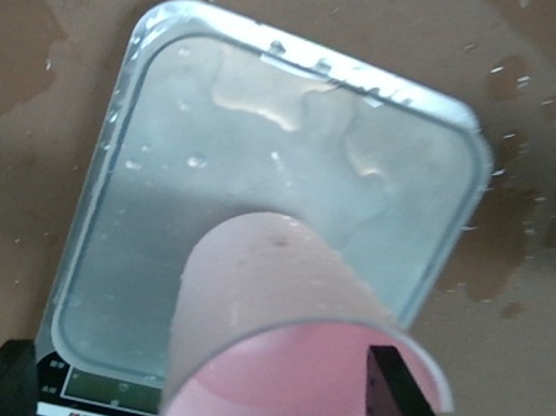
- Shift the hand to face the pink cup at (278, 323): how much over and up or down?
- About 2.0 centimeters to the right and 2.5 centimeters up.
